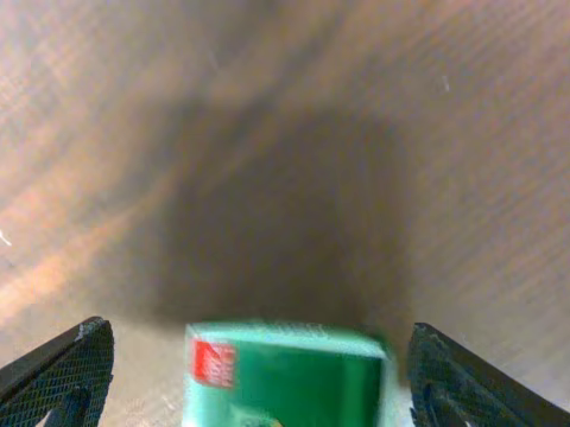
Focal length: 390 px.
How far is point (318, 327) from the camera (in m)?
0.124
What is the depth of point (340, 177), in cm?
12.7
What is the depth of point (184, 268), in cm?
13.6
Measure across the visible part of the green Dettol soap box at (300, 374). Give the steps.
Physical size ≈ 6.7 cm
Edge pixels: (188, 374), (396, 374)
Size in pixels = 396 - 188 = 208 px
